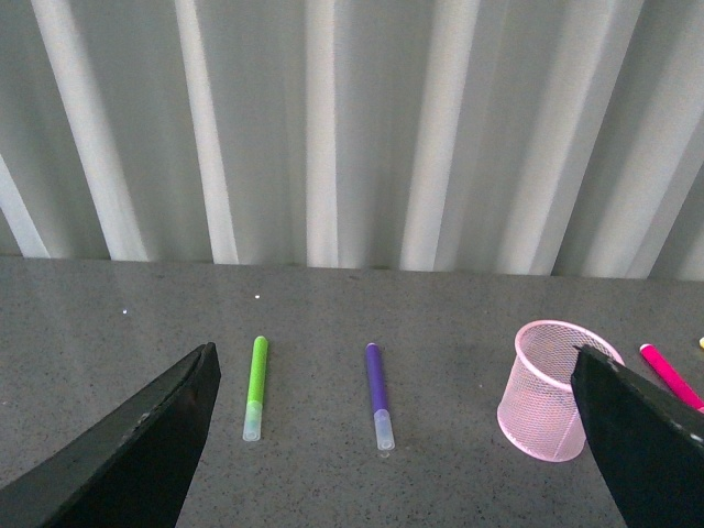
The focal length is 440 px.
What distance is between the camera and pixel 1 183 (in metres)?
0.59

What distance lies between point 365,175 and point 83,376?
41.5cm

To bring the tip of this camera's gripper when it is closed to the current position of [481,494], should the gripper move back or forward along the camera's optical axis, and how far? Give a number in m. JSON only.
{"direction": "forward", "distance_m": 0.265}

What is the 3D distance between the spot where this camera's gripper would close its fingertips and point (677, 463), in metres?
0.06

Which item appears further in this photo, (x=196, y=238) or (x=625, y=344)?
(x=196, y=238)

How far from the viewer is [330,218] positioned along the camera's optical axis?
0.62 metres

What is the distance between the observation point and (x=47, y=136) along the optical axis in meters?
0.60

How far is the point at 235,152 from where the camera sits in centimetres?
58.0

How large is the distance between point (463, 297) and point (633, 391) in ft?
1.81

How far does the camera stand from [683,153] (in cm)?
55.9

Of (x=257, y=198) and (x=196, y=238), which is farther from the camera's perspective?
(x=196, y=238)

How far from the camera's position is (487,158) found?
62.0 centimetres

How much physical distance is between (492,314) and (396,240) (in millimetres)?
186

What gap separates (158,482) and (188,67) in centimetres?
54.1

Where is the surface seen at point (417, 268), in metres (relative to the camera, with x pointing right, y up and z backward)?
(0.101, 0.002, -0.681)

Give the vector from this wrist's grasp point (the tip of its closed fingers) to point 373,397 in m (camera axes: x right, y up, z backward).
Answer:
(0.013, -0.108, -0.344)

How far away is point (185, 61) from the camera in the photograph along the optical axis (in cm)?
50.9

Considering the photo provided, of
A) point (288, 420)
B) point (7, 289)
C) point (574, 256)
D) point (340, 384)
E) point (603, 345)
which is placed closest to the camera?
point (603, 345)

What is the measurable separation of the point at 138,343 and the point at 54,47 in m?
0.35

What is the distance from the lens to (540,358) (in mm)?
426

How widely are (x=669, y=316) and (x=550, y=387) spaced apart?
383 mm

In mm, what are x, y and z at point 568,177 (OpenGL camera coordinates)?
(297, 127, -598)

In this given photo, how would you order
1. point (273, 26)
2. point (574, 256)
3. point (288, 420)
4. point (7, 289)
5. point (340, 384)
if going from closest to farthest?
point (288, 420) < point (340, 384) < point (273, 26) < point (7, 289) < point (574, 256)

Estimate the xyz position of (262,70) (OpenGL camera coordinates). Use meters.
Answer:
(-0.114, 0.254, -0.556)

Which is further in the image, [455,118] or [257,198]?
[257,198]

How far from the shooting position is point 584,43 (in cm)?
51.3

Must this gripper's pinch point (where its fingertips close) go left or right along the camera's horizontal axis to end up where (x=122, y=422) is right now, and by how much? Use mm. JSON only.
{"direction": "left", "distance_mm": 46}
